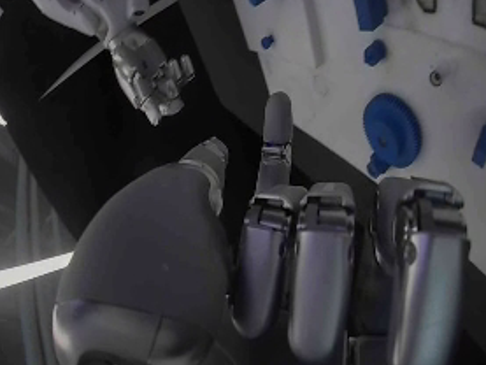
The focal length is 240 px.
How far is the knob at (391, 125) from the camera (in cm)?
18.4
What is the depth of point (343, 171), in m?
0.331
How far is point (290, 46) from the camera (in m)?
0.271
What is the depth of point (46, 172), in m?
0.903
